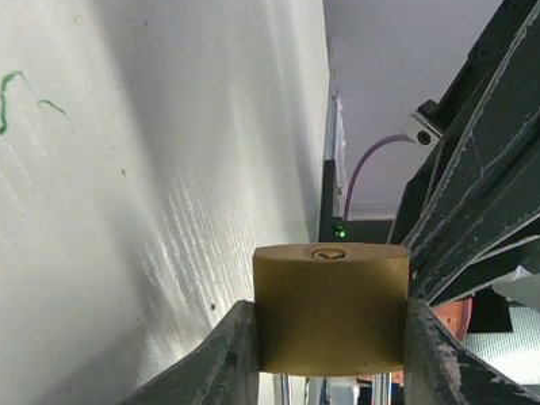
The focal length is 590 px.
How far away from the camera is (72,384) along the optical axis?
0.100 meters

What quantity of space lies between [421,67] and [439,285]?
636mm

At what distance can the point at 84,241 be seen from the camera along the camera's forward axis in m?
0.106

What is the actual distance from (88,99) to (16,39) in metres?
0.021

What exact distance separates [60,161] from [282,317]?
62 millimetres

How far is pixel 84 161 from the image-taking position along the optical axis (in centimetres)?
10.8

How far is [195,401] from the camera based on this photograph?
0.083 metres

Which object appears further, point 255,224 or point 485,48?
point 255,224

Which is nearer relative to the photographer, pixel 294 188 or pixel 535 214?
pixel 535 214

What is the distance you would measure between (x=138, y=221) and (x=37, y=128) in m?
0.039

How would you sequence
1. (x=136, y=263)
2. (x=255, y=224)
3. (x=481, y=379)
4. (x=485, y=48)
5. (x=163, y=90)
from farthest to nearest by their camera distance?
(x=255, y=224) → (x=485, y=48) → (x=163, y=90) → (x=136, y=263) → (x=481, y=379)

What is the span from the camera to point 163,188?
0.145 m

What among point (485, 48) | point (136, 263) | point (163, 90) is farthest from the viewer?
point (485, 48)

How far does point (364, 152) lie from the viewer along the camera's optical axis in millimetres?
853

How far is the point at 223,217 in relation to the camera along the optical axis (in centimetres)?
19.9

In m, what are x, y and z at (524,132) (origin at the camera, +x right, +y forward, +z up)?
(0.072, 0.159, 0.020)

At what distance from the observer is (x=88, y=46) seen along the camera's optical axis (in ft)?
0.368

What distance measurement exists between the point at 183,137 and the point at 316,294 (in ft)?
0.188

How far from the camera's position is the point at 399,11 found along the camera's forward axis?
69.9cm

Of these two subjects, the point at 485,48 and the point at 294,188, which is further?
the point at 294,188

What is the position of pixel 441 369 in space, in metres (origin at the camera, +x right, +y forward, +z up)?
(0.028, 0.092, -0.027)

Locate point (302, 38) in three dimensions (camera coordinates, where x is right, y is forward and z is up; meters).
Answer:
(0.025, 0.431, 0.118)
